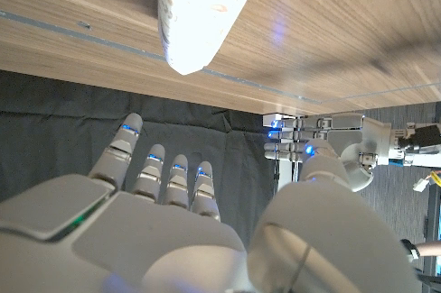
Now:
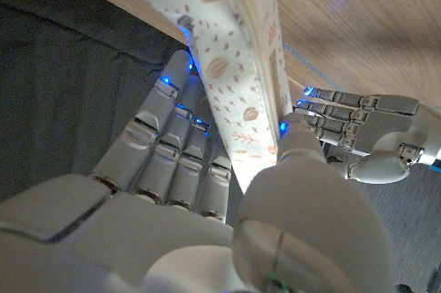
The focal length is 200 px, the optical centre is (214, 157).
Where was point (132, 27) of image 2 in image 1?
[90, 93]
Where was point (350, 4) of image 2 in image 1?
[281, 47]
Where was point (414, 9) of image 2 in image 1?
[333, 43]
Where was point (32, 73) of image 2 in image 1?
out of view
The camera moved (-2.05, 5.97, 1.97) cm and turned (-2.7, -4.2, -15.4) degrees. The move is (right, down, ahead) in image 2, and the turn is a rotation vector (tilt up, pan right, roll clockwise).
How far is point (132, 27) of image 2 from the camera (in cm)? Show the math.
Same point in image 1: (90, 93)
Lens distortion: small, but non-square pixels can throw off triangulation
Depth by eye ≈ 55.8 cm
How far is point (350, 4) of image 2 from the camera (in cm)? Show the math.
Same point in image 1: (281, 47)
Lens distortion: small, but non-square pixels can throw off triangulation
Depth by eye ≈ 28.1 cm
